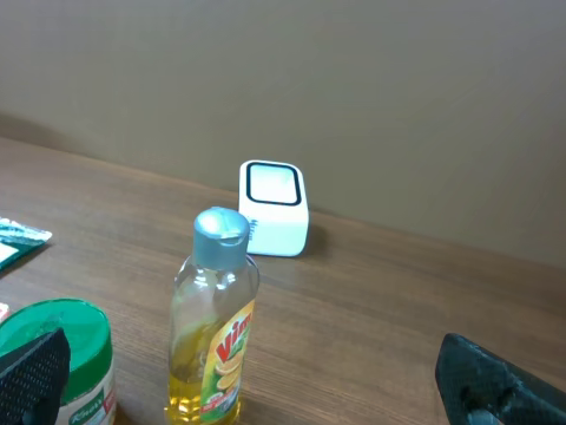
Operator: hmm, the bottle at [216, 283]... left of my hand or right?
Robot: left
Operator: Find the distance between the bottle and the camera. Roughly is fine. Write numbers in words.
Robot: twenty-one centimetres
